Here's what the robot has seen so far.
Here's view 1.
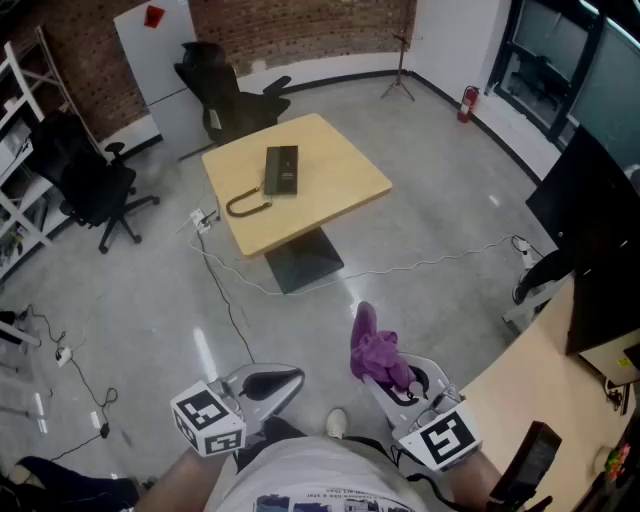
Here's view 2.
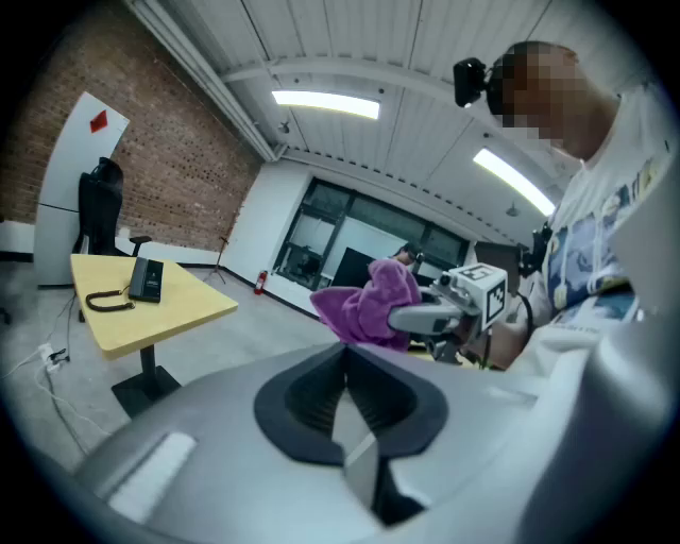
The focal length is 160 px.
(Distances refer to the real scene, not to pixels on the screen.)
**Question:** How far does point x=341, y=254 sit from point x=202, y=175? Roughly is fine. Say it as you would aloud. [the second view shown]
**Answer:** Nine feet

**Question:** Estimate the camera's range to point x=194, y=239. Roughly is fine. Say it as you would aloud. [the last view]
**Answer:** Seven feet

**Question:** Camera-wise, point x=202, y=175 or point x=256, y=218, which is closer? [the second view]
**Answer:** Point x=202, y=175

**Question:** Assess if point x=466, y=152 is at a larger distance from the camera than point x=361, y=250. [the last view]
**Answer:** Nope

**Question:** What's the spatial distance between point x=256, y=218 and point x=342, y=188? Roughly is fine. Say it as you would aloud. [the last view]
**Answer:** Six feet

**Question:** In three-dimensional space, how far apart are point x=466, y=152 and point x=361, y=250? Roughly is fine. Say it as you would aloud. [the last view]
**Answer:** Seven feet

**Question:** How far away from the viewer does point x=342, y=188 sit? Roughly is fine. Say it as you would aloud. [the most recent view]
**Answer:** Ten feet

